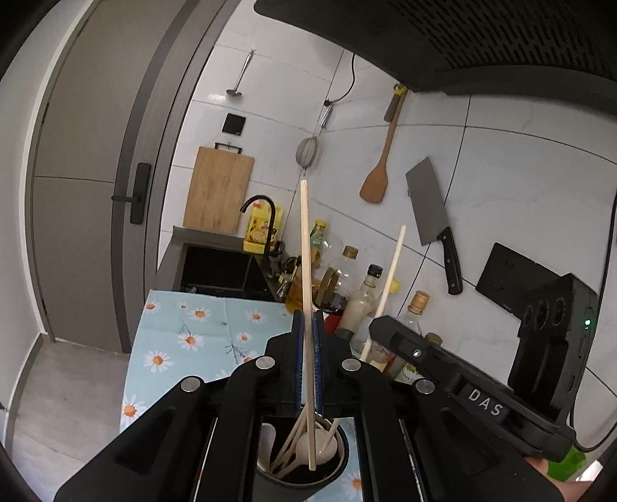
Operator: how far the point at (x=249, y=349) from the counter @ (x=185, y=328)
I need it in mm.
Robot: 159 mm
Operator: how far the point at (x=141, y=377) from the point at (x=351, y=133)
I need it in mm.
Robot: 918 mm
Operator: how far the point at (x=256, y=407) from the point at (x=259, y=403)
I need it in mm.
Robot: 6 mm
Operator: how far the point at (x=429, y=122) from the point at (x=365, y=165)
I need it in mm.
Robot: 252 mm
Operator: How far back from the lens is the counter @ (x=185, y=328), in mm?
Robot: 484 mm
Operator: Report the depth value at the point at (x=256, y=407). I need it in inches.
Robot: 2.4 in
